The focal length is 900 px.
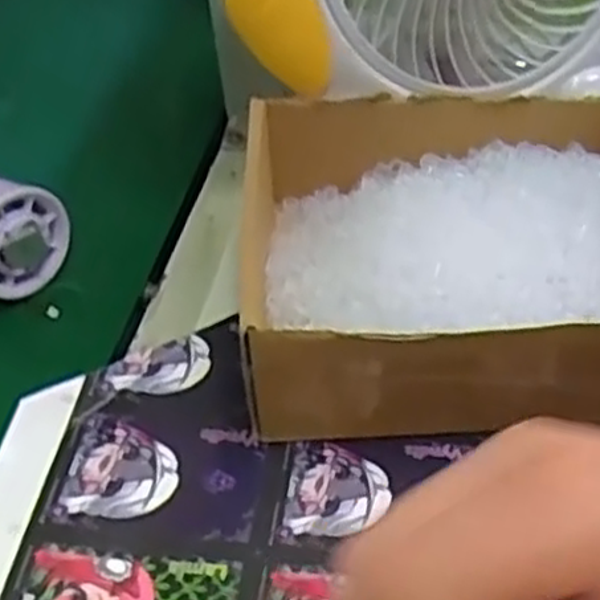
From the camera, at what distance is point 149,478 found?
0.394 metres

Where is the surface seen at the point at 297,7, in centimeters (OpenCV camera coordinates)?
(0.1, -14.8, 47.9)

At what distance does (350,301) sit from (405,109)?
124mm

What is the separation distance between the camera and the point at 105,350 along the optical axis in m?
0.539

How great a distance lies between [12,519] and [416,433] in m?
0.170

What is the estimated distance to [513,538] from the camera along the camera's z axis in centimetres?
17.7

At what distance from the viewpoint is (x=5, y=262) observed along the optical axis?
49.0cm

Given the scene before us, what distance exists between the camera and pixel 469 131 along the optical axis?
1.583 ft

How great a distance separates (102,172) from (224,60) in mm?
120

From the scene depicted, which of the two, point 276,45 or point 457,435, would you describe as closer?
point 457,435

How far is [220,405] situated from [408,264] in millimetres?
109

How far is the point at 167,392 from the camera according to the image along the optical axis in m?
0.428

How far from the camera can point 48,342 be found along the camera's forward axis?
536 millimetres

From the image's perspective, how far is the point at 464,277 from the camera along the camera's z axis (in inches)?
15.64

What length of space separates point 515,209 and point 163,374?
0.184 m

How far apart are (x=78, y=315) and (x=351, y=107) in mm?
191

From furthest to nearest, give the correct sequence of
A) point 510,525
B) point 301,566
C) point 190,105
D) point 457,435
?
point 190,105
point 457,435
point 301,566
point 510,525

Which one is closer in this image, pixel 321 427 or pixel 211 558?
pixel 211 558

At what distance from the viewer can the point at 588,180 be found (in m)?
0.447

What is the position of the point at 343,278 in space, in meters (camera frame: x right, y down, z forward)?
(0.021, -0.009, 0.419)

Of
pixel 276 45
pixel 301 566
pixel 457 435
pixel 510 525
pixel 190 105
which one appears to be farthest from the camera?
pixel 190 105

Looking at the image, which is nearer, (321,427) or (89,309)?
(321,427)

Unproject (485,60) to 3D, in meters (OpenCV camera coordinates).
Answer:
(0.108, -0.138, 0.523)
